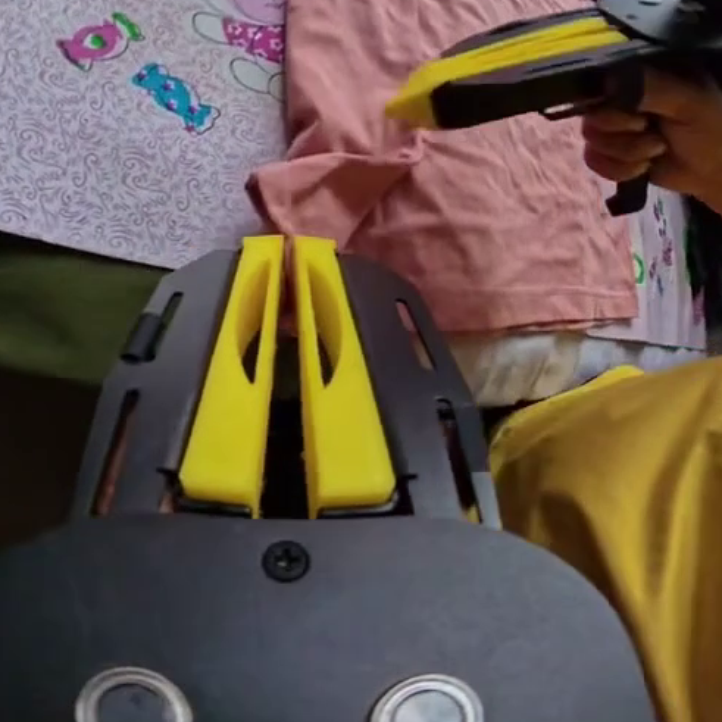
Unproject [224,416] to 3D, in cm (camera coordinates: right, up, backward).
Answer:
(-2.5, -1.1, -7.5)

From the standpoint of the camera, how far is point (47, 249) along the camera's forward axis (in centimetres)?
16.6

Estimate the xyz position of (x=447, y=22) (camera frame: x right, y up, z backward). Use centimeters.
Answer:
(9.3, 28.4, -27.9)

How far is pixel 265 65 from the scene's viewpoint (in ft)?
0.706

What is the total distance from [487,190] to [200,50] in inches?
9.53

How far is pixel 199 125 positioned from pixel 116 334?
0.435 feet

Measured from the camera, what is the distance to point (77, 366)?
195 mm

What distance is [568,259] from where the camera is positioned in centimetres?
41.8

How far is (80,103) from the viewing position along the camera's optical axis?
0.510 feet

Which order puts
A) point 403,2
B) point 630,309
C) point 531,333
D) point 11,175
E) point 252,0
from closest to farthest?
1. point 11,175
2. point 252,0
3. point 403,2
4. point 531,333
5. point 630,309

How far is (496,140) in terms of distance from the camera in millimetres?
319

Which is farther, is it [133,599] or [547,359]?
[547,359]

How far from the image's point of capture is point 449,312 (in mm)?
299

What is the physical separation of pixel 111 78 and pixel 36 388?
7.28 inches

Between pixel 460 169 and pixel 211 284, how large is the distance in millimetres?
264

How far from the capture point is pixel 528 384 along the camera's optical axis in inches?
16.80

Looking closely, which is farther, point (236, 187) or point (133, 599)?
point (236, 187)

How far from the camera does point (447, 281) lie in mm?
296

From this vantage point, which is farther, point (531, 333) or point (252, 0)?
point (531, 333)

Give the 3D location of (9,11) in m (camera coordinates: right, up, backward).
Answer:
(-0.187, 0.181, -0.110)

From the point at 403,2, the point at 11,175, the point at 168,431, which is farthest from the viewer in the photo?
the point at 403,2

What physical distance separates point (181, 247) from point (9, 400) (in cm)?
13.6

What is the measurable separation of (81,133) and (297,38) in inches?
6.21
